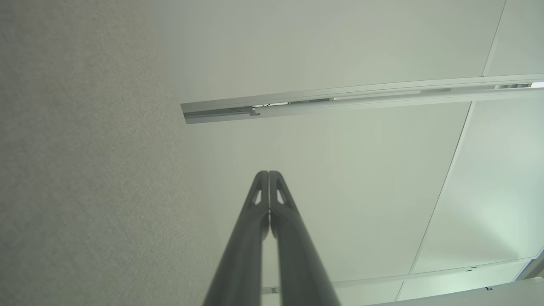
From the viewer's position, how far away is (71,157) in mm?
138

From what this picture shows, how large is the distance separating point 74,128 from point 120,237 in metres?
0.096

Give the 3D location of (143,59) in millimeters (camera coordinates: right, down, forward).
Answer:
(-157, -110, 253)

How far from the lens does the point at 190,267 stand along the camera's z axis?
0.312 meters

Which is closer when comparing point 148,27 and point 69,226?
point 69,226

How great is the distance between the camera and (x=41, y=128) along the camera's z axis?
4.74 inches

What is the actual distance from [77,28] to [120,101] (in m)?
0.065

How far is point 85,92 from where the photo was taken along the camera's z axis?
0.510 ft

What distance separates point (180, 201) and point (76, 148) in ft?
0.599

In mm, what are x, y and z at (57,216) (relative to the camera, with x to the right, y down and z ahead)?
(-134, 42, 125)

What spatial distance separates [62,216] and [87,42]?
0.134 metres

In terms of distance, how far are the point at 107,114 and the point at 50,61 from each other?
5.5 cm

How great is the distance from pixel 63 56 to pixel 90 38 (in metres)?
0.037

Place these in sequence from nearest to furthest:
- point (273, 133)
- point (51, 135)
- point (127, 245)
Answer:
point (51, 135) < point (127, 245) < point (273, 133)

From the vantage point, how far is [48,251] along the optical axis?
0.117 m

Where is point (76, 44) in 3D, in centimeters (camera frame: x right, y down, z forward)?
(-14.7, -7.9, 15.0)

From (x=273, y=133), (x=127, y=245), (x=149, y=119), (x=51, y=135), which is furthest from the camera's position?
(x=273, y=133)

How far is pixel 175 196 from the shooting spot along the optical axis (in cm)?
29.1

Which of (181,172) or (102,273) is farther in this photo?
(181,172)

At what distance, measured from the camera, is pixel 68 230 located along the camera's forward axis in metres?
0.130

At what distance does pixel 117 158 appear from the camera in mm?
183

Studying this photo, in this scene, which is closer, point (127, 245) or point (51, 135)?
point (51, 135)

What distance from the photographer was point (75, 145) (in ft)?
0.467
